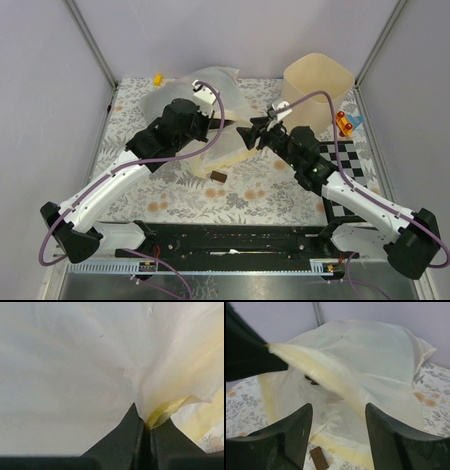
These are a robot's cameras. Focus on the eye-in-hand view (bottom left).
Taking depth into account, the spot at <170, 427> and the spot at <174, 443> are 0.015 m apart.
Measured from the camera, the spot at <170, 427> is 0.111 m away.
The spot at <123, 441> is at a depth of 0.099 m.
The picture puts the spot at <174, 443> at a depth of 0.096 m.
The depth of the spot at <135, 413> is 0.126 m.
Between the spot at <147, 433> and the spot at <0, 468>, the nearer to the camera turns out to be the spot at <0, 468>.
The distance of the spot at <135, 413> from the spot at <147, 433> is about 0.017 m.
